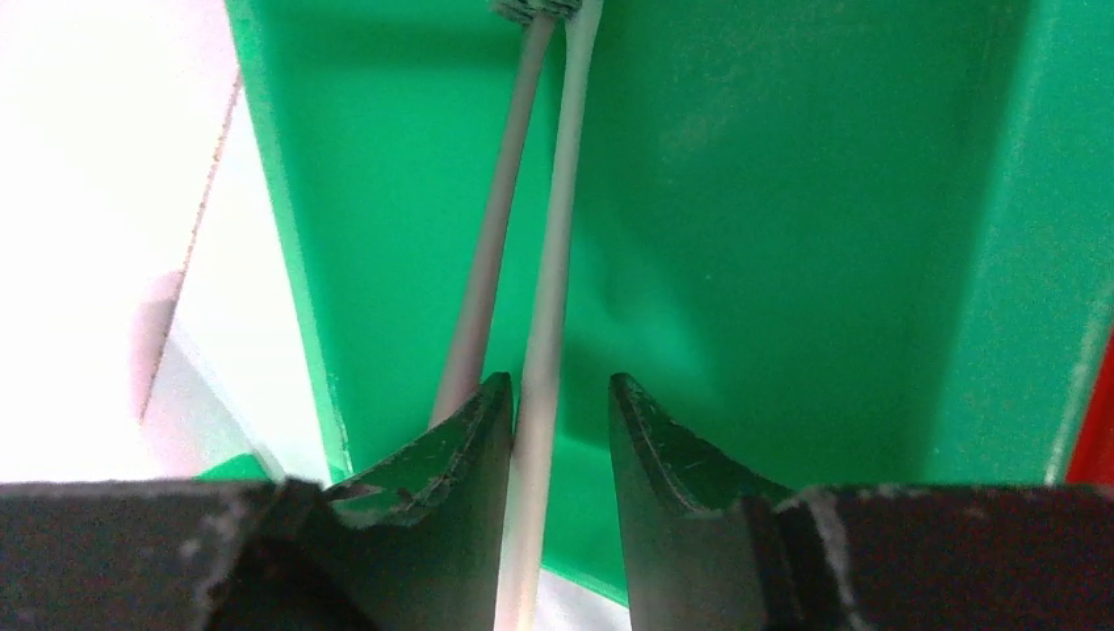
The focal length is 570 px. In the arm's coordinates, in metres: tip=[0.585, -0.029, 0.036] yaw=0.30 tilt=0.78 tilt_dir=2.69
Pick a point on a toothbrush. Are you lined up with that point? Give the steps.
Toothbrush: pixel (531, 459)
Going straight down, the gripper lands at: (607, 350)
Offset right in the image: about 0.008 m, after correcting for the viewing angle (in raw pixels, the point is left of the landing spot)
Offset up in the image: about -0.007 m
Image right, in the arm's axes = (cos(yaw), sin(yaw)) = (cos(0.30), sin(0.30)) = (0.955, 0.296)
Image up, in the arm's axes = (-sin(yaw), cos(yaw)) = (-0.296, 0.955)
Move = offset right * image right + offset up * image up = 0.008 * (0.955, 0.296) + (-0.007) * (-0.296, 0.955) = (0.010, -0.004) m
Goal = tip + move = (0.585, -0.029) + (0.010, -0.004) = (0.595, -0.033) m
Length of the move = sqrt(0.010^2 + (-0.004)^2) = 0.011 m
Lined up (within 0.02 m)? 0.011 < 0.02, so yes
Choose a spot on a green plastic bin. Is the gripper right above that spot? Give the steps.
Green plastic bin: pixel (845, 243)
Going straight down, the gripper lands at: (607, 350)
Offset right in the image: about 0.058 m
Offset up in the image: about 0.041 m
Image right, in the arm's axes = (cos(yaw), sin(yaw)) = (cos(0.30), sin(0.30)) = (0.955, 0.296)
Image up, in the arm's axes = (-sin(yaw), cos(yaw)) = (-0.296, 0.955)
Move = offset right * image right + offset up * image up = 0.058 * (0.955, 0.296) + 0.041 * (-0.296, 0.955) = (0.043, 0.056) m
Goal = tip + move = (0.585, -0.029) + (0.043, 0.056) = (0.628, 0.027) m
Length of the move = sqrt(0.043^2 + 0.056^2) = 0.071 m
Lined up (within 0.02 m)? 0.071 >= 0.02, so no
